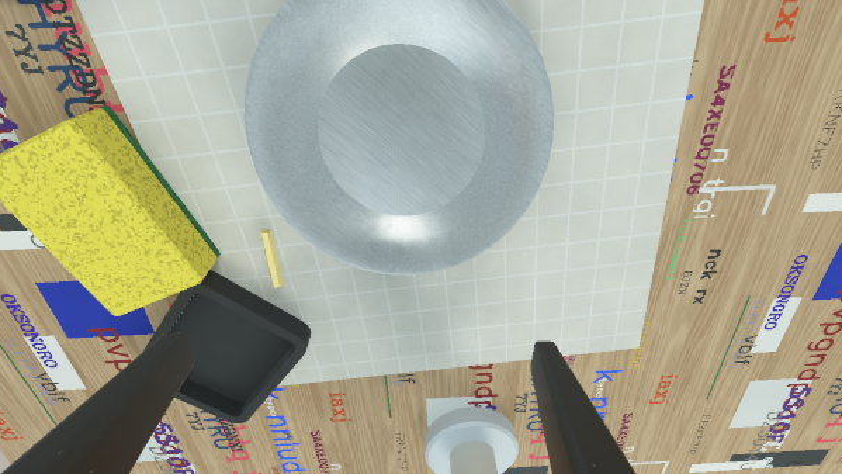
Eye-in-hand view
Along the gripper's pointing direction, how far is the fingertip plane from the plate located at [399, 117], in cm? Number only. 21.8
What forward distance along the gripper's axis separates the fingertips from the tray located at [232, 346], in cm? Number only. 20.7
The driver bit located at [271, 258]: left or right of the hand? left
Quick one: lateral offset from the jaws to the tray located at [232, 346], in cm? Number only. Count right as positive. -15.1
What's the sideways correction so the jaws line up with the sponge located at [103, 211], in cm? Number only. Positive means right. -18.1
Tell me whether point [241, 460] or point [773, 215] is closer to the end effector's fingertips. point [773, 215]
Find the left/right offset of point [425, 68] relative to the tips of the gripper. In cm, please. Number only. Count right as positive. 0.9
